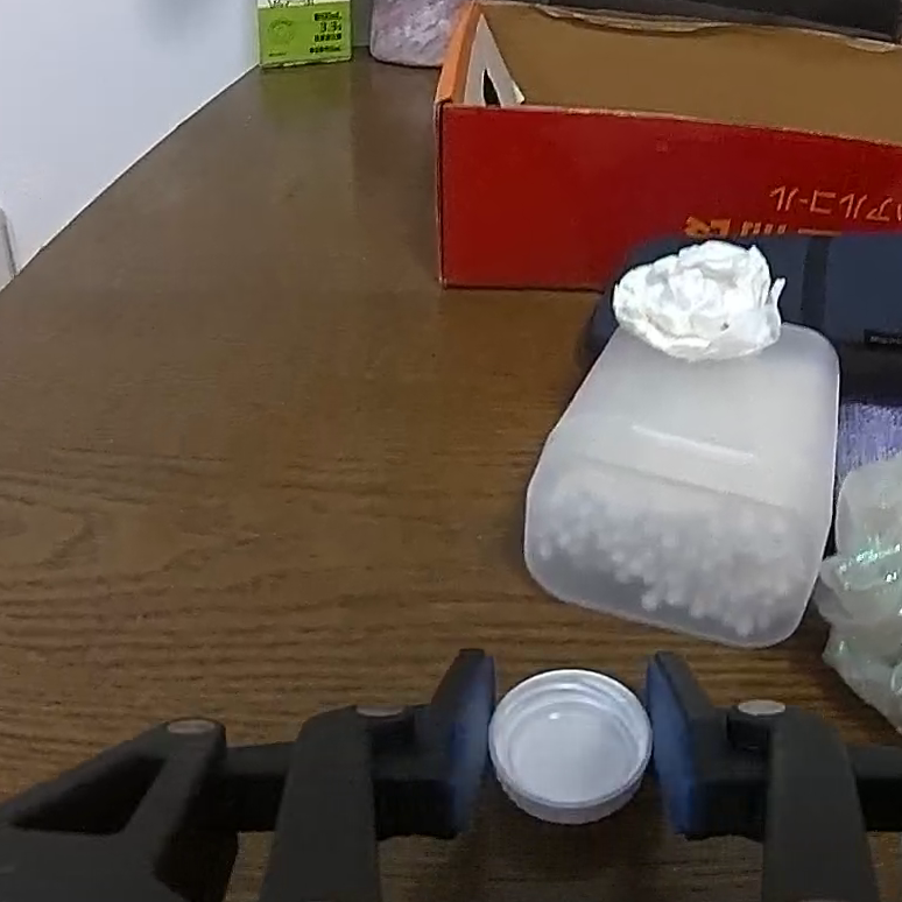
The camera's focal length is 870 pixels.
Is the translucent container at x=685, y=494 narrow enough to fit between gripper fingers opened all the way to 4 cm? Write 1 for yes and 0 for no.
0

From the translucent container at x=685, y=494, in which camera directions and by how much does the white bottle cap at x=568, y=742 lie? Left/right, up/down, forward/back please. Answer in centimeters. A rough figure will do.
left: 2 / down: 4 / back: 5

